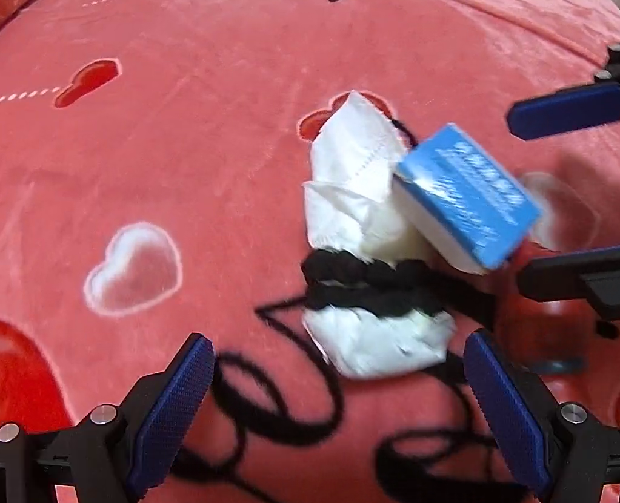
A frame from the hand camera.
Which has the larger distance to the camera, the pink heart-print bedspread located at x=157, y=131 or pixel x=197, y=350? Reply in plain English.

Between the pink heart-print bedspread located at x=157, y=131 and pixel x=197, y=350, the object deeper in the scene is the pink heart-print bedspread located at x=157, y=131.

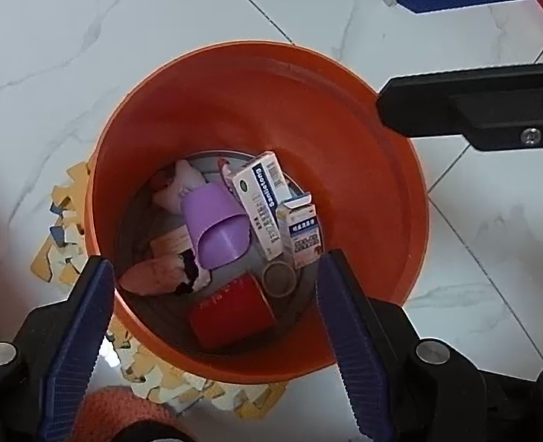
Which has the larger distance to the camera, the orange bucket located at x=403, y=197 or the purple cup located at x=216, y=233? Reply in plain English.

Between the orange bucket located at x=403, y=197 and the purple cup located at x=216, y=233, the object deeper in the scene is the purple cup.

